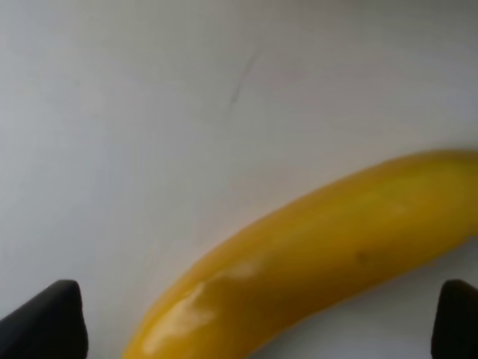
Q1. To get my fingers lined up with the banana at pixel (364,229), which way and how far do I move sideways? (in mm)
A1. About 31 mm right, I think.

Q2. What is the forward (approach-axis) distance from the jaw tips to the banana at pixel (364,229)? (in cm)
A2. Approx. 1.4 cm.

